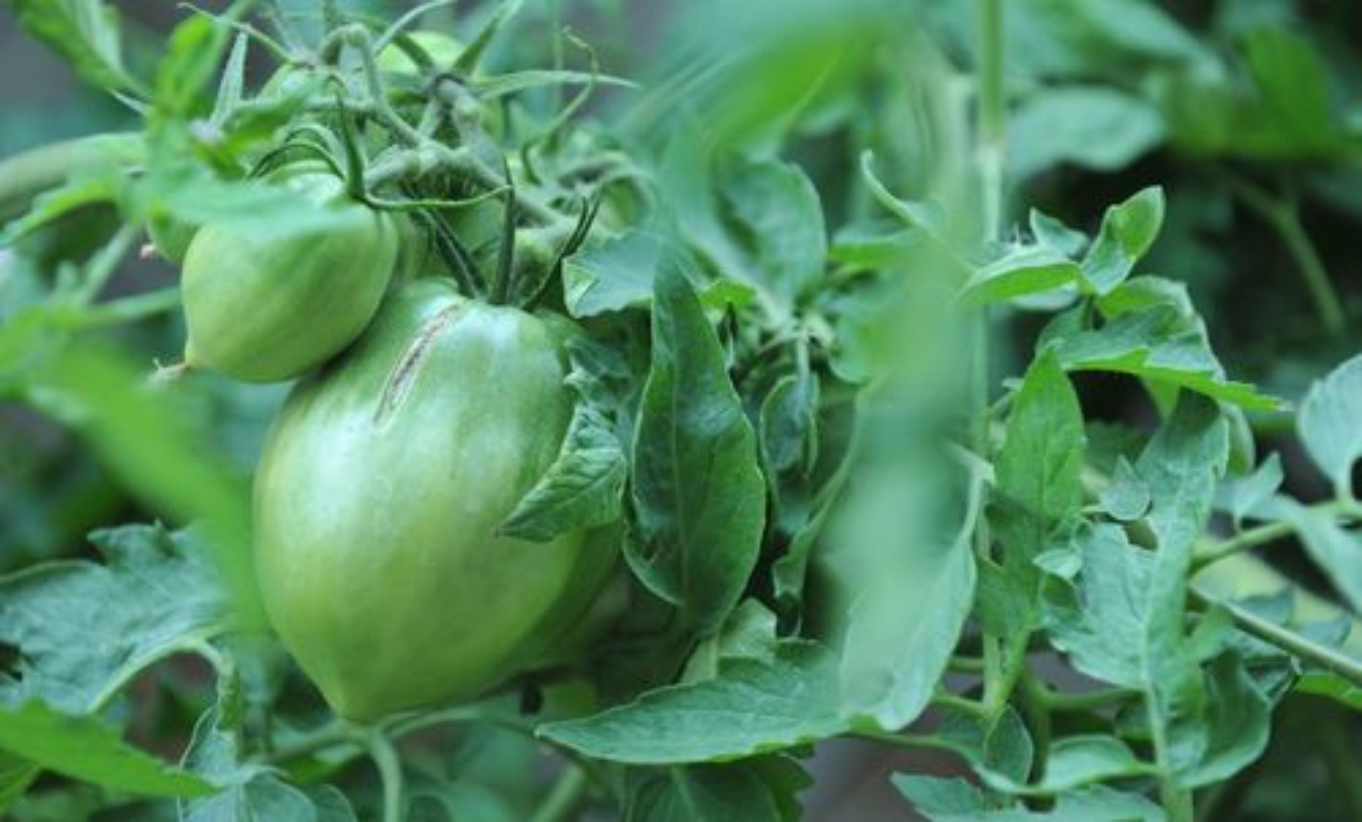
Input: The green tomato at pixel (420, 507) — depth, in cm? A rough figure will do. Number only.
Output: 57
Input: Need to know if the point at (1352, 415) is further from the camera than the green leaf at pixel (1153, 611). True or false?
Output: true
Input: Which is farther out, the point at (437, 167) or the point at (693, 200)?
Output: point at (693, 200)
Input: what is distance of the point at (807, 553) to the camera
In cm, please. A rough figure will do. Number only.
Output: 63
